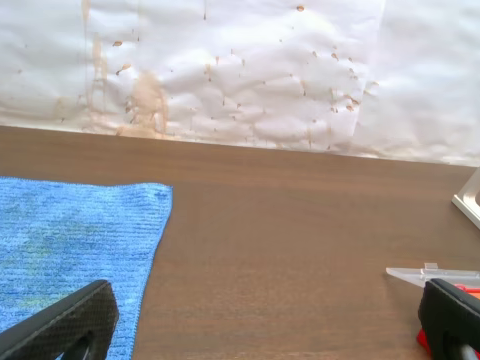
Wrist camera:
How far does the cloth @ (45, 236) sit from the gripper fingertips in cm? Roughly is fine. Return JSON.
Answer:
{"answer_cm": 34}
